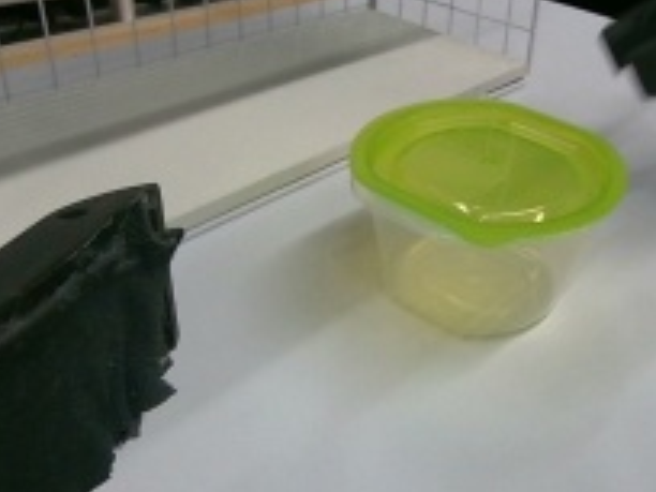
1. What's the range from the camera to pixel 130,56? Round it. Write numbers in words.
Fifty centimetres.
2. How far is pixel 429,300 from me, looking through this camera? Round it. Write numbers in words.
Twenty-seven centimetres.
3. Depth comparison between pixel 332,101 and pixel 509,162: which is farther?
Pixel 332,101.
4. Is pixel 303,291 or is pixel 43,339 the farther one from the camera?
Pixel 303,291.
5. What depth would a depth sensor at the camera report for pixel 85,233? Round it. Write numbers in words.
Eight centimetres.
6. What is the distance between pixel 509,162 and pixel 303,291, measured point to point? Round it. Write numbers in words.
Ten centimetres.
